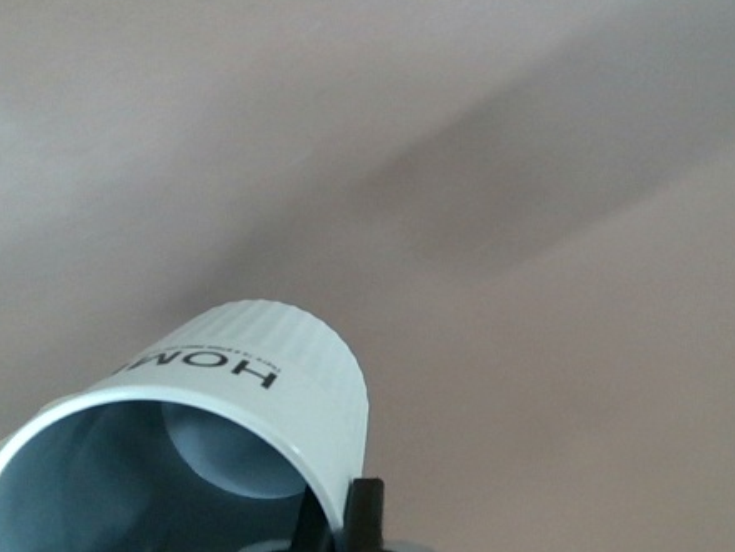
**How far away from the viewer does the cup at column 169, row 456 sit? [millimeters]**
The distance from the camera to the cup at column 169, row 456 comes out to 219 mm.

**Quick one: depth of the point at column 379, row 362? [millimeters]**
The range from the camera to the point at column 379, row 362 is 375 mm.

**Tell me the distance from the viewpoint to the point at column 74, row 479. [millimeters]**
The z-distance from the camera to the point at column 74, row 479 is 177 mm.

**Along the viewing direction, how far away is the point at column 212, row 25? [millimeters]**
The camera sees the point at column 212, row 25 at a depth of 309 mm.

